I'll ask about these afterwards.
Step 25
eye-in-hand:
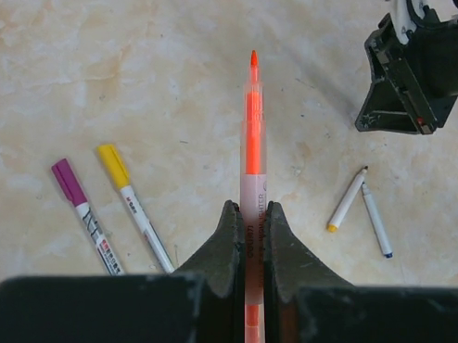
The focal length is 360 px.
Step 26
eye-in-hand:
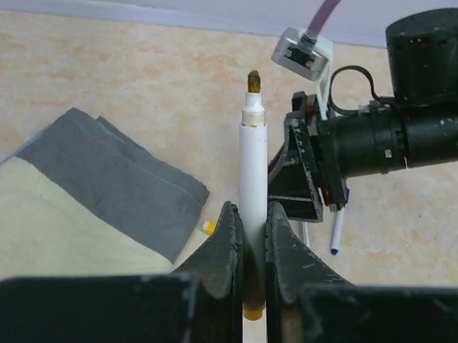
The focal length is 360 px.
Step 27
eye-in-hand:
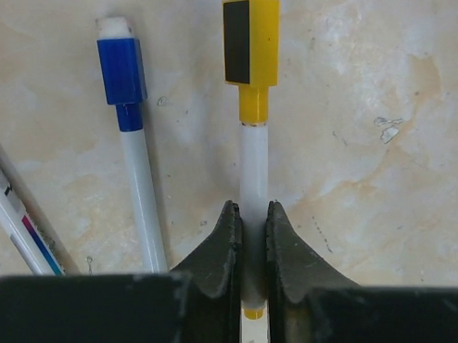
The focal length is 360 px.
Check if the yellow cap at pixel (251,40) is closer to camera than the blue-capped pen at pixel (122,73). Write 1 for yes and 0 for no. 1
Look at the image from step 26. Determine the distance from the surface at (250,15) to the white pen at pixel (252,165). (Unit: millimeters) 641 mm.
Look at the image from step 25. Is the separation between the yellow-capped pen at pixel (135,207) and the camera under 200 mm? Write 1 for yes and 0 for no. 0
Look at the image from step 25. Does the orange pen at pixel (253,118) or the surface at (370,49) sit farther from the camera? The surface at (370,49).
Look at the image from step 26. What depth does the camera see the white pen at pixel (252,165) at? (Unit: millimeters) 113 mm.
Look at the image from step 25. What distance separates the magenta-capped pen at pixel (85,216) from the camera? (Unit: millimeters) 303 mm.
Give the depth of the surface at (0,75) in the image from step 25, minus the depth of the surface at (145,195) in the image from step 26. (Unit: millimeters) -92 mm.
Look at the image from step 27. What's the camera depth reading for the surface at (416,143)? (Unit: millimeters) 152 mm.
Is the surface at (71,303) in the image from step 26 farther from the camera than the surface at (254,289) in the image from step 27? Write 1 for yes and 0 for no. 0
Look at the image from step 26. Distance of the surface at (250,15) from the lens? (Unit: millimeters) 682 mm.
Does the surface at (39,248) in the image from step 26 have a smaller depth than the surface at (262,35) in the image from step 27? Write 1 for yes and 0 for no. 0
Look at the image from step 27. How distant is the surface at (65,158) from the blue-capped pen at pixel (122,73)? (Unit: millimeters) 46 mm.
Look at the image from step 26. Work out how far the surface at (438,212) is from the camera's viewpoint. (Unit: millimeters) 540 mm.
